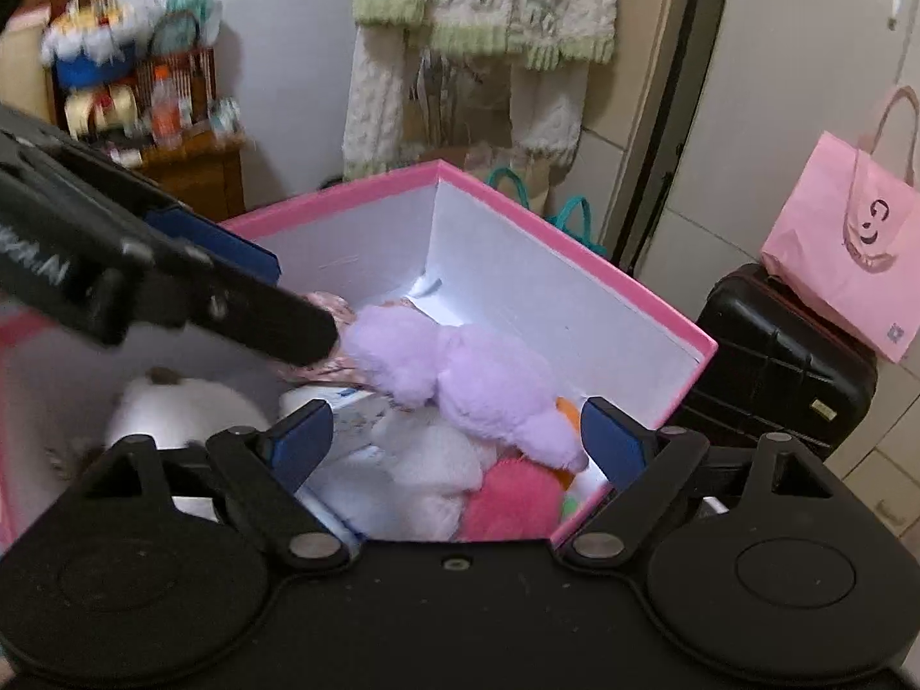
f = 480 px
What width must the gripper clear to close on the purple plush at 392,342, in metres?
Just about 0.040 m.

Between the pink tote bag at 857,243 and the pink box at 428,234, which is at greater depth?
I think the pink tote bag.

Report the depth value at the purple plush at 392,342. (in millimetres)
211 mm, roughly.

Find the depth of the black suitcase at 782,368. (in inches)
24.8 in or so.

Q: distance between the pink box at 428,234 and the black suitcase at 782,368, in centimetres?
Just about 63.3 cm.

